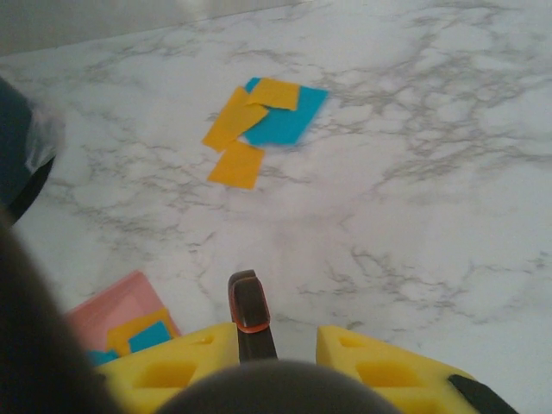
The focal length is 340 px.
### The spot at x=421, y=185 is how far from the marble near x=431, y=172? I need it in centimetres. Leave out the unit.
1.6

### what is distance of the marble near x=431, y=172 to the camera
I need it in centimetres. Leave out the unit.
30.5

### How far apart are the spot at x=300, y=319 and the spot at x=127, y=128 in real space, point to point? I need it in centimetres. Leave out the unit.
29.3

### which of the spot at x=300, y=319 and the spot at x=307, y=69 does the camera see from farther away
spot at x=307, y=69

### How much distance separates the camera from the spot at x=291, y=26? I need it in centimetres. Leave out the unit.
41.5

### Which sits further from the lens, the spot at x=421, y=185 or the spot at x=127, y=128?
spot at x=127, y=128

